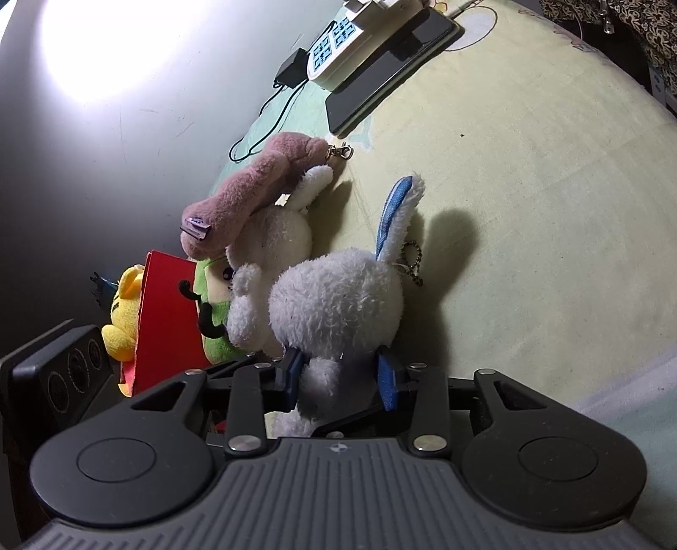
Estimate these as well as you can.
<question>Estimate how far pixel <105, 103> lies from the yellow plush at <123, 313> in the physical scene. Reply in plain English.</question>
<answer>About 51.0 cm, straight-line.</answer>
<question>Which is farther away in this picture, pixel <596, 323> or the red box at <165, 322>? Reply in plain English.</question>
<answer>The red box at <165, 322> sits farther back.</answer>
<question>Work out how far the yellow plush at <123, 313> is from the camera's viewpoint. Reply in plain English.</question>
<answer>26.7 cm from the camera.</answer>
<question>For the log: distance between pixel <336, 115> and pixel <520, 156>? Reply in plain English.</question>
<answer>Straight line: 20.9 cm.</answer>
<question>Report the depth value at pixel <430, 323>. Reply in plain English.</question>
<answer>About 17.3 cm from the camera.</answer>
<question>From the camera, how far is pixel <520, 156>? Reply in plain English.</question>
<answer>The depth is 14.7 cm.</answer>
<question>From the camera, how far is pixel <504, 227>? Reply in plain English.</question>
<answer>Looks like 14.9 cm.</answer>
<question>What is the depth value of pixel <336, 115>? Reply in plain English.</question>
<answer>I'd say 29.8 cm.</answer>
